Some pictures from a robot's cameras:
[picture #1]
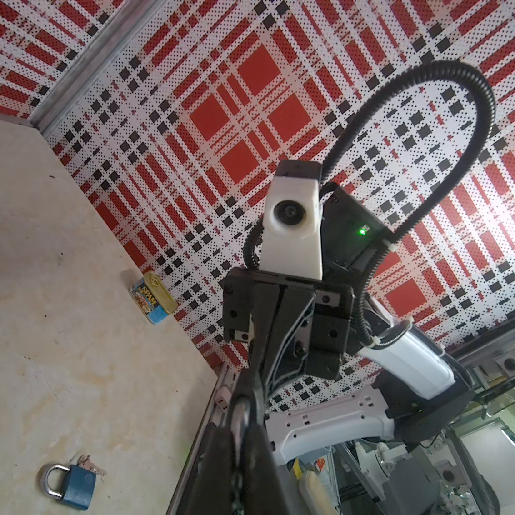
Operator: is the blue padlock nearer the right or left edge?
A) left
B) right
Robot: A
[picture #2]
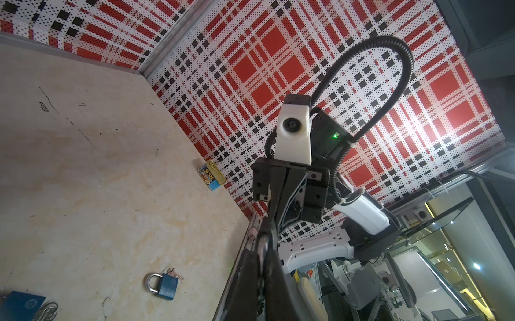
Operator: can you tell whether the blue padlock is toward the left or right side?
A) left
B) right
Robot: A
